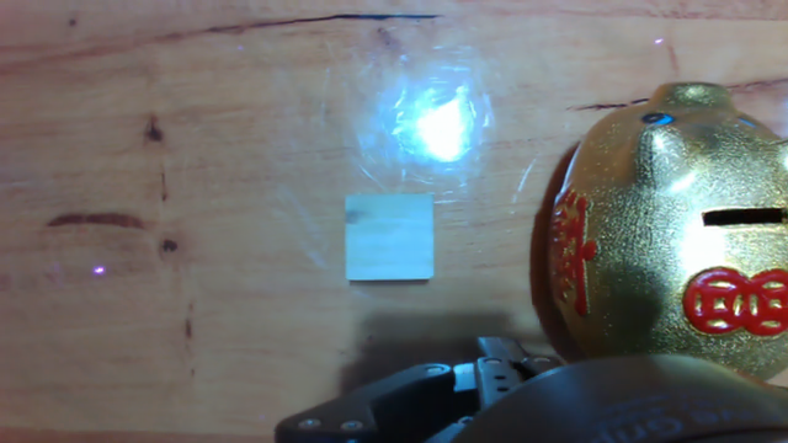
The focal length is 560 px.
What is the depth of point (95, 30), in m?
0.358
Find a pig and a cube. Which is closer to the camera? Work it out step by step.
Pig: at (671, 228), depth ≈ 24.5 cm
Cube: at (388, 236), depth ≈ 31.3 cm
Comparison: 24.5 < 31.3
Closer to the camera: pig
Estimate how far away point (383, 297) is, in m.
0.361
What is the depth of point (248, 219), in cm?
36.1
